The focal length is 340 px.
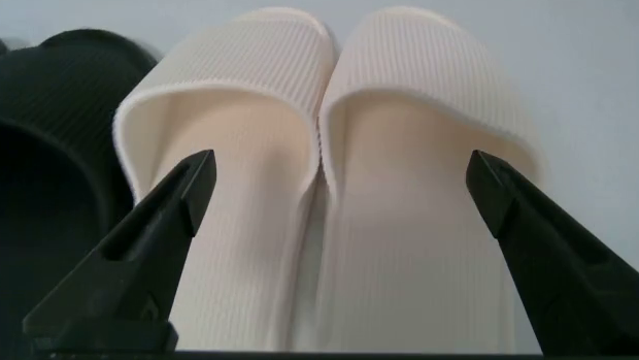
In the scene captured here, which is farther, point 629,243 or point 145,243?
point 629,243

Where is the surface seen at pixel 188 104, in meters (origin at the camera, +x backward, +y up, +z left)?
(-0.196, 0.044, 0.077)

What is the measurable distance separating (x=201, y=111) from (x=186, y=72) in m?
0.039

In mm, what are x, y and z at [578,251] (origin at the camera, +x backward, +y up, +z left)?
(-79, -17, -62)

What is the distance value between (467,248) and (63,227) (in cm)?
22.3

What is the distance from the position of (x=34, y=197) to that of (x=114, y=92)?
7.5cm

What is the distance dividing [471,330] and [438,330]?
17 millimetres

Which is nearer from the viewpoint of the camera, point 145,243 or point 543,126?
point 145,243

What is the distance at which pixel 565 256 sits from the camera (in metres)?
0.078

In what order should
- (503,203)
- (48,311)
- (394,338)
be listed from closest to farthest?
1. (48,311)
2. (503,203)
3. (394,338)

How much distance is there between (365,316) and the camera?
175 millimetres

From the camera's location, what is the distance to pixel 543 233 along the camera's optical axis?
3.35 inches

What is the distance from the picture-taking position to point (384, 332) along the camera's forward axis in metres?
0.171

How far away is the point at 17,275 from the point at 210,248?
3.83 inches

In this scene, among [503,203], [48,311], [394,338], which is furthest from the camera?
[394,338]

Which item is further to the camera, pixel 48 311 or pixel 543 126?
pixel 543 126

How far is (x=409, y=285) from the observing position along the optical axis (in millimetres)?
180

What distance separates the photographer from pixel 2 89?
16.7 cm

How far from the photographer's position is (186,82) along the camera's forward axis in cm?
16.0

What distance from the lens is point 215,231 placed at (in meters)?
0.194

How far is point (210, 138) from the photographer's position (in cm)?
20.0

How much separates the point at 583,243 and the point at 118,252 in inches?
4.41

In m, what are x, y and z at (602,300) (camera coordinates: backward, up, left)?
(-0.067, -0.025, -0.058)
